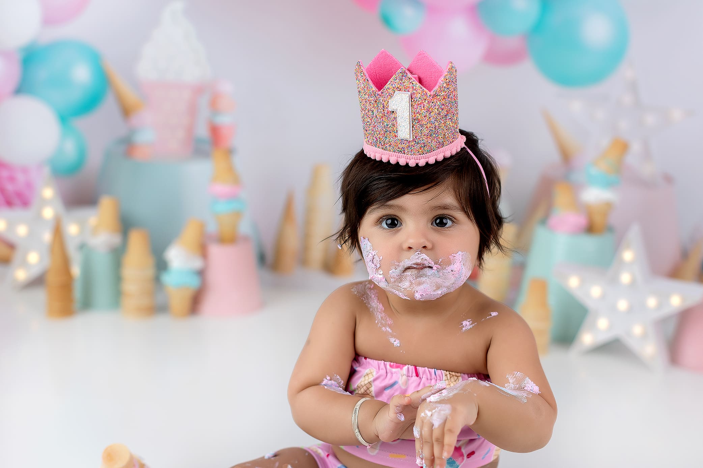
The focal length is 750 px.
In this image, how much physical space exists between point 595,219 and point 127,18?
136 centimetres

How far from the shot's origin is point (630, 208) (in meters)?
1.81

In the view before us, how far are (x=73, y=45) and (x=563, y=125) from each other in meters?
1.35

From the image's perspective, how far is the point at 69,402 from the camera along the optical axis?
4.42ft

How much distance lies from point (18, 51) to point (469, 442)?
1412 mm

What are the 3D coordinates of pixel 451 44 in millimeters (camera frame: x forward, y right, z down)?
(1629, 216, -410)

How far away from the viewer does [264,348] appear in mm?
1618

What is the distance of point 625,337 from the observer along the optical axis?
1.57m

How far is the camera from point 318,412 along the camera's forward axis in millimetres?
914

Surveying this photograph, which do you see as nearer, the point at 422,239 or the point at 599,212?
the point at 422,239

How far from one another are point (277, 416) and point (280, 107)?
3.74ft

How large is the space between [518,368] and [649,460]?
1.59 ft

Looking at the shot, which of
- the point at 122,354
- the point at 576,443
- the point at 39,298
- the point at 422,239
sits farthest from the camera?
the point at 39,298

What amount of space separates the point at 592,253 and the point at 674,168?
2.00 feet

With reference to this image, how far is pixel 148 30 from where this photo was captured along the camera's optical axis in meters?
2.11

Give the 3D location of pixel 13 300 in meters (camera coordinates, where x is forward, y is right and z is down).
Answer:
(1.82, -0.82, 0.16)

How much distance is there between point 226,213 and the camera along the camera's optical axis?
1738mm

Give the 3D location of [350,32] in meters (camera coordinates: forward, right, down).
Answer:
(2.19, 0.00, -0.59)

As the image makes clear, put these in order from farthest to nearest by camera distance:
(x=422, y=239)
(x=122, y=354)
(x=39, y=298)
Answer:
(x=39, y=298) > (x=122, y=354) > (x=422, y=239)

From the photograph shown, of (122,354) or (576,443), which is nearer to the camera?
(576,443)

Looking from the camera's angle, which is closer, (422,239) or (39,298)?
(422,239)

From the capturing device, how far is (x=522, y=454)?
4.07ft

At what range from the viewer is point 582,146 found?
2066 millimetres
